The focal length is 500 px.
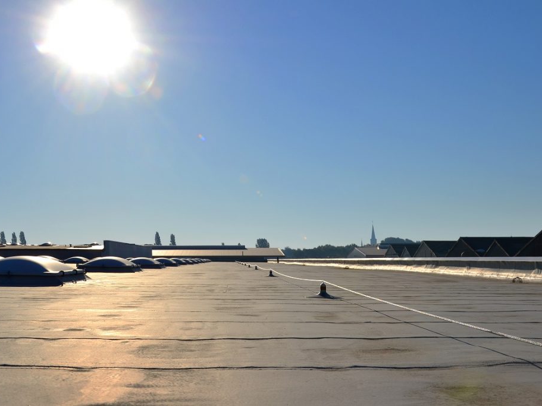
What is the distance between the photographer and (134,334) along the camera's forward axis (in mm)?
10956

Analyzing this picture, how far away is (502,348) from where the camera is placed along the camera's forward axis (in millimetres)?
9501

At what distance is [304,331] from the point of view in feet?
37.8

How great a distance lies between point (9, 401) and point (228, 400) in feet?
8.84

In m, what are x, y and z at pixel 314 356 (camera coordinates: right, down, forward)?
(0.78, 2.75, 8.90)

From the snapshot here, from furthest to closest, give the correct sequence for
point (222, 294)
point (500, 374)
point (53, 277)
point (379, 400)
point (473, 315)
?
1. point (53, 277)
2. point (222, 294)
3. point (473, 315)
4. point (500, 374)
5. point (379, 400)

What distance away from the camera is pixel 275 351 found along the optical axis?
9296mm

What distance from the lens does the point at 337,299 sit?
19168 mm

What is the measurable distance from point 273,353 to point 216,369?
5.05ft

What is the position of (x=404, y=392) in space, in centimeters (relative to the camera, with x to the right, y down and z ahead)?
(180, 255, 669)

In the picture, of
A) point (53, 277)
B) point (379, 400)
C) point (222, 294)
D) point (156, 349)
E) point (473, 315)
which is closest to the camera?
point (379, 400)

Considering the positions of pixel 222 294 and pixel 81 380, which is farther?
pixel 222 294

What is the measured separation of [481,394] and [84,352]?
6.60 m

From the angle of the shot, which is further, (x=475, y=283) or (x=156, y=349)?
(x=475, y=283)

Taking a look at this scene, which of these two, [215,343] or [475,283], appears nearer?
[215,343]

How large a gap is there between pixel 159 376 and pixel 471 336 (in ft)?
22.9

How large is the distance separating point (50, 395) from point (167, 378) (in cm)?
158

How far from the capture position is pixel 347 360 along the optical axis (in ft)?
28.1

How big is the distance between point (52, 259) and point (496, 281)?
1077 inches

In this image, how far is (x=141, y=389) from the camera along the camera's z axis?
22.3 feet

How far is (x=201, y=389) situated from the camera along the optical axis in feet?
22.4

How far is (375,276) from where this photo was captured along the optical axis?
40.8 meters

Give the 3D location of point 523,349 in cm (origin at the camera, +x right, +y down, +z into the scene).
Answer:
(478, 278, 937)
